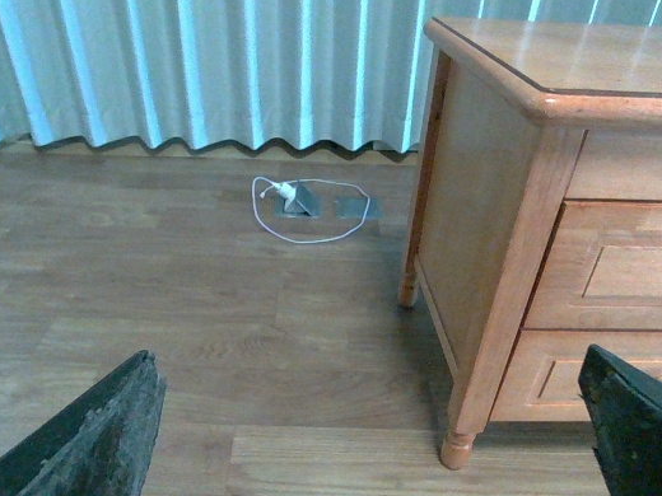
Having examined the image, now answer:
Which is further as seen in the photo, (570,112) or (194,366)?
(194,366)

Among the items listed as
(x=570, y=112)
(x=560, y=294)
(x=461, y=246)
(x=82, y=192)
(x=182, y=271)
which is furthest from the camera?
(x=82, y=192)

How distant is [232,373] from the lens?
0.822 metres

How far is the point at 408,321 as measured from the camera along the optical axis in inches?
37.80

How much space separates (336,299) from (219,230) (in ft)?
1.231

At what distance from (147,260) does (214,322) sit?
27.0cm

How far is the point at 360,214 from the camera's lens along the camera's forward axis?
132.7 centimetres

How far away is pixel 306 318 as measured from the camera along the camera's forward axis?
0.951 metres

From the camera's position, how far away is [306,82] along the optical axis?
1.485 m

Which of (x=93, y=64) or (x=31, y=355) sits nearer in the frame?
(x=31, y=355)

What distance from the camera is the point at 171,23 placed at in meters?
1.389

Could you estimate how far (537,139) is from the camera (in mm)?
416

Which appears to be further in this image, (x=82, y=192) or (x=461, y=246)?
(x=82, y=192)

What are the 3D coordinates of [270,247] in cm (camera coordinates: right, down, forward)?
(-13.8, -0.1, 115.8)

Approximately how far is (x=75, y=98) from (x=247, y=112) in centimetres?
50.7

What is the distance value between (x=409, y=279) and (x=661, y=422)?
888mm

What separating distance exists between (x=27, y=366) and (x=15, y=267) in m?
0.324

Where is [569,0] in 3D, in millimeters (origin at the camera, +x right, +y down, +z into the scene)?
(636, -660, 1393)

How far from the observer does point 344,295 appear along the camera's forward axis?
102.1 cm

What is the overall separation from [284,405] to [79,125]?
1.212 metres

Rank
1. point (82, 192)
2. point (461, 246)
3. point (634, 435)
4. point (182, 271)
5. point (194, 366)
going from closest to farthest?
1. point (634, 435)
2. point (461, 246)
3. point (194, 366)
4. point (182, 271)
5. point (82, 192)

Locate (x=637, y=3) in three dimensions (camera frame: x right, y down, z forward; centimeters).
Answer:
(80.6, -64.5, 138.1)

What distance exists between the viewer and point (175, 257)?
3.609ft
